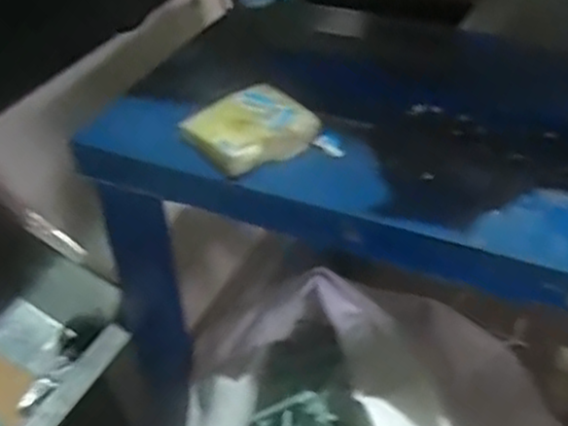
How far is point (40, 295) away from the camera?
107.8cm

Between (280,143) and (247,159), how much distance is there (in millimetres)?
34

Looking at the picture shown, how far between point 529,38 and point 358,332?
0.330 meters

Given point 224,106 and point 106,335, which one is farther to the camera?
point 106,335

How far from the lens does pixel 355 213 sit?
23.81 inches

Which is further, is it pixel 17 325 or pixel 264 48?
pixel 17 325

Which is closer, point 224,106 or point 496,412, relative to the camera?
point 224,106

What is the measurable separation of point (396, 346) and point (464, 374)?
4.39 inches

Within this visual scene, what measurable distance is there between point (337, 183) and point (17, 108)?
18.60 inches

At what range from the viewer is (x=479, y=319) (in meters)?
1.016

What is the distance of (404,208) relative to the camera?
614mm

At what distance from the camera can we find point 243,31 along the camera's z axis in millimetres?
844

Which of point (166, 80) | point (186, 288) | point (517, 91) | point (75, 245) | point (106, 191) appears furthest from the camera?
point (186, 288)

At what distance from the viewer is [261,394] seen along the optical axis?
831 mm

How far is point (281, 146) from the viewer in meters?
0.645

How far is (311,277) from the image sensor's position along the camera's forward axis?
781 mm

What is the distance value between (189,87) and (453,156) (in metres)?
0.308

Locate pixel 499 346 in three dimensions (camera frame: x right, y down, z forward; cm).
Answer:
(26.1, 16.2, 91.1)

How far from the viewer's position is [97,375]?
840 mm

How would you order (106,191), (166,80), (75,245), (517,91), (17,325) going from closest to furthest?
(517,91)
(106,191)
(166,80)
(75,245)
(17,325)

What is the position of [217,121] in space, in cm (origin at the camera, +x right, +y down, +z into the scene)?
(-5.9, -8.1, 66.1)

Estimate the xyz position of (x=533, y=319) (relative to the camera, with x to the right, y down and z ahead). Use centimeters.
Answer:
(33.7, 14.4, 101.4)

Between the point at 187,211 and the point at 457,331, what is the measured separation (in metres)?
0.485
